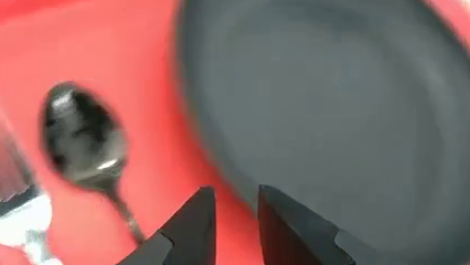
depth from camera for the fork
0.159 m
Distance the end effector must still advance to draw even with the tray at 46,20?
0.111 m
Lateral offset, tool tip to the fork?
0.098 m left
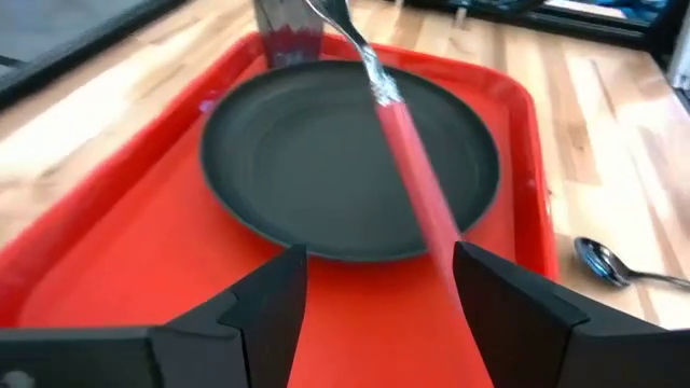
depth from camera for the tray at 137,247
0.250 m
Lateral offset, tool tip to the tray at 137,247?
0.163 m left
